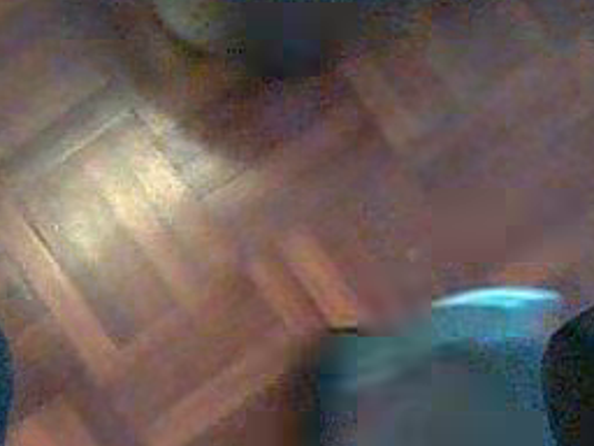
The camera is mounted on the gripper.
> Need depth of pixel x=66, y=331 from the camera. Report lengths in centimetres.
57.4 cm
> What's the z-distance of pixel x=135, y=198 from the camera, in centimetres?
58.4 cm
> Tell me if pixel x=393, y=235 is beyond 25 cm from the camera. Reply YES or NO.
YES
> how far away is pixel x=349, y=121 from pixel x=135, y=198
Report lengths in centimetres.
14.1 cm
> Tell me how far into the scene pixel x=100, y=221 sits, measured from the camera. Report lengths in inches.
22.8 in
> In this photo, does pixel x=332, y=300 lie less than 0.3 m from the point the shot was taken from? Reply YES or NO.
NO
